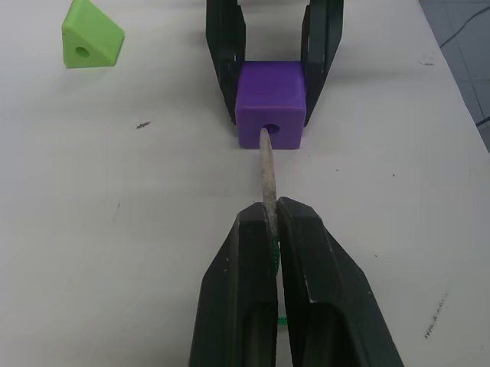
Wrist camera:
Prompt: Would a person carrying the green block at 93,37 over to the purple block at 271,99 have to move it toward the right or the left side of the photo?
Response: Right.

Prompt: In the image, going from the green block at 93,37 to the purple block at 271,99, is the direction up or down?
Response: Down.

Prompt: With fingers that open to 6 cm, is the purple block at 271,99 narrow enough for the gripper to close around it?
Response: Yes.

